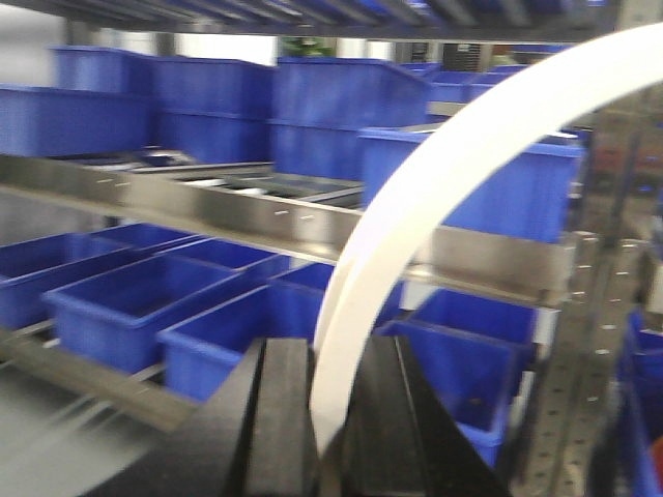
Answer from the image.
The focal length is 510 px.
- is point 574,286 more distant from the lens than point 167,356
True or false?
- False.
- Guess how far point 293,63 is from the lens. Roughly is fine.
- Roughly 147 centimetres from the viewpoint.
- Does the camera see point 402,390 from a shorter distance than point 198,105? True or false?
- True.
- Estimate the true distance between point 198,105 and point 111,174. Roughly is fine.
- Straight line: 55 centimetres.
